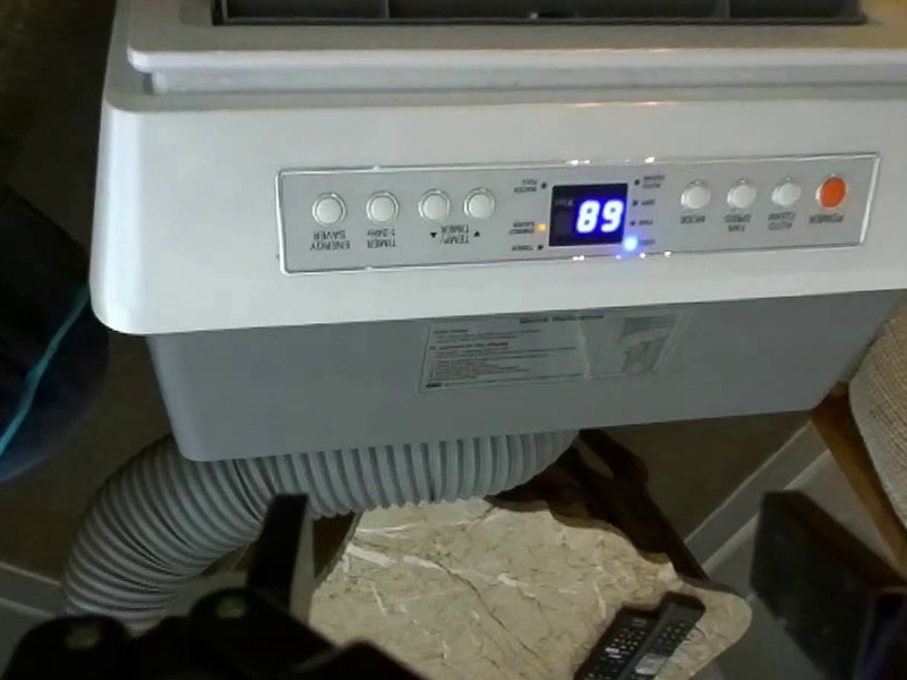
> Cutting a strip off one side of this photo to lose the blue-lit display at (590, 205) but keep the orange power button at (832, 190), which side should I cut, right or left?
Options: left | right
left
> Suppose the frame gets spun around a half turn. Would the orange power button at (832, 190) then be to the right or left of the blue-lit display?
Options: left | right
left
